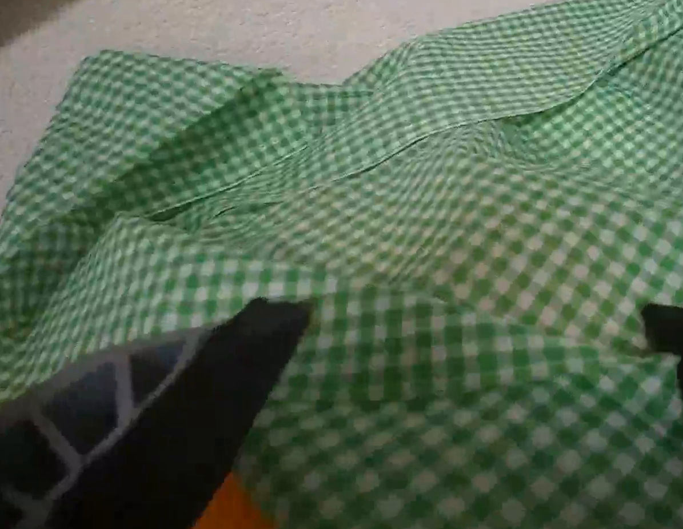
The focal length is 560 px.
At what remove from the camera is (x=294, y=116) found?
25.3cm

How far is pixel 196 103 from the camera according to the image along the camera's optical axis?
23.0 centimetres

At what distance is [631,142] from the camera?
21.4 centimetres

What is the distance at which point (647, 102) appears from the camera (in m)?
0.221

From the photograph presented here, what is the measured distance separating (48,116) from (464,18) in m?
0.209

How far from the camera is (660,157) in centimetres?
20.4

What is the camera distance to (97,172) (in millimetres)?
222

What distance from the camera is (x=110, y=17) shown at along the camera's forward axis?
0.785 feet

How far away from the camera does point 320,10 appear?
0.848 feet

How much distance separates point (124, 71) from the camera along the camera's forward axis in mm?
237

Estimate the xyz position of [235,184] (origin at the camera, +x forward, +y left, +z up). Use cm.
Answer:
(24.6, 4.6, 3.3)

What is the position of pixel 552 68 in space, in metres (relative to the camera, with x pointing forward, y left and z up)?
(0.244, -0.098, 0.092)

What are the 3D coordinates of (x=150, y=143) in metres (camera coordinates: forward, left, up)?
(0.226, 0.076, 0.046)
